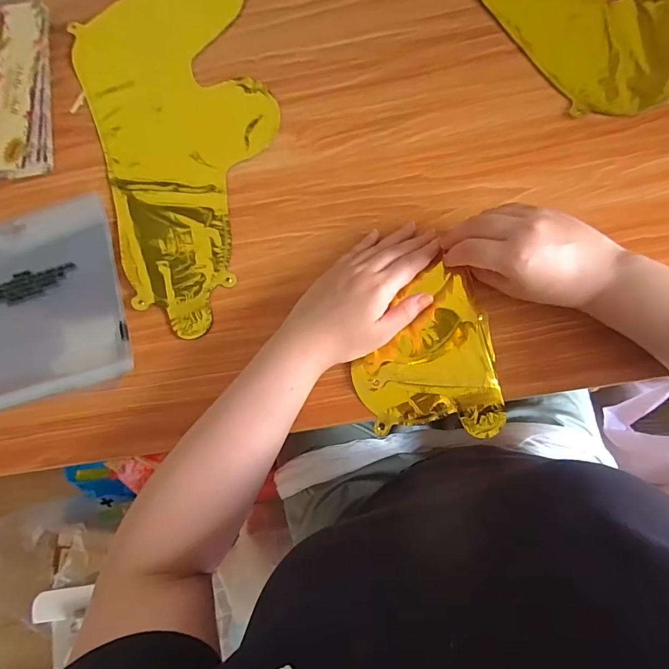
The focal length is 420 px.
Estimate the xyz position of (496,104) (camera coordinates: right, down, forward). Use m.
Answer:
(0.163, -0.225, 0.430)

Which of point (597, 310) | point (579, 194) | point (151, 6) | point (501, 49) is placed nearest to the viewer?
point (597, 310)

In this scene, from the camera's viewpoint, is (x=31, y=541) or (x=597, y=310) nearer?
(x=597, y=310)

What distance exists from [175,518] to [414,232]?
321 mm

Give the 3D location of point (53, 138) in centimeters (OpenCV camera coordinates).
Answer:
(-30.2, -20.8, 51.1)

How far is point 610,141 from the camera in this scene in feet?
1.321

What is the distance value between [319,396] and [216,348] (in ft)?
0.384

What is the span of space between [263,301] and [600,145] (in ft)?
1.183

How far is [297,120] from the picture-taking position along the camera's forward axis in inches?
18.48

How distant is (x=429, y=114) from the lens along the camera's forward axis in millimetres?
442

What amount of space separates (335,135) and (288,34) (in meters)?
0.134

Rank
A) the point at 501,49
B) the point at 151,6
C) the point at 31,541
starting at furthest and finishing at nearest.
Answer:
the point at 31,541, the point at 151,6, the point at 501,49

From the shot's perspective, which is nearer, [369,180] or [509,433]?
[369,180]

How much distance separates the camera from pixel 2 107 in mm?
507

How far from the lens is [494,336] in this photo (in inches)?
15.27

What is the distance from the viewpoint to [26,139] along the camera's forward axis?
19.41 inches

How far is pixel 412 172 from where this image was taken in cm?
43.7

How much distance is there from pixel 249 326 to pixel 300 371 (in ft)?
0.321

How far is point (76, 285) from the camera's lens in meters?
0.474

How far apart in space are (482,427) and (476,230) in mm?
170

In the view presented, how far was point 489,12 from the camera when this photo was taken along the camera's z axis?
454mm

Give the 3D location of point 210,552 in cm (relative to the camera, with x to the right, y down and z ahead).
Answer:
(-10.4, 18.7, 34.7)

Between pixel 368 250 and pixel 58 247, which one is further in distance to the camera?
pixel 58 247
